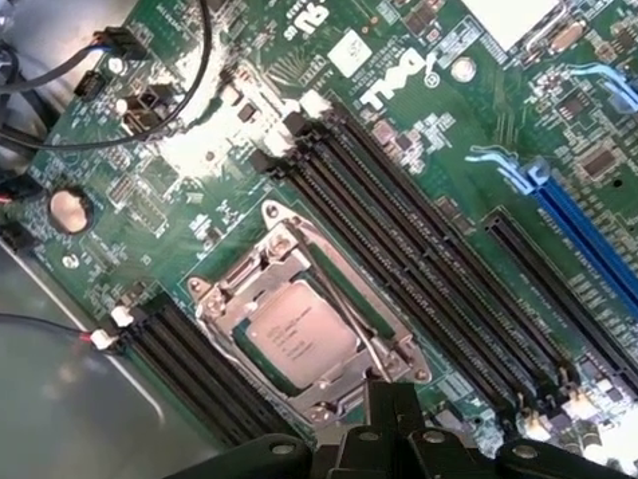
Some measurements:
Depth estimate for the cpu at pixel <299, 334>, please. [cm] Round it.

The cpu at pixel <299, 334> sits about 23 cm away.

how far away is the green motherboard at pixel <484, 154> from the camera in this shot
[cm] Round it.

I'd say 18 cm.

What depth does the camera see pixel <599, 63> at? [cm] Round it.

Maybe 17 cm.

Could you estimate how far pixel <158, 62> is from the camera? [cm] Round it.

Maybe 22 cm.

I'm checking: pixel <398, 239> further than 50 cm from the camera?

No

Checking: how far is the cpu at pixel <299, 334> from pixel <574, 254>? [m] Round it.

approx 0.12 m

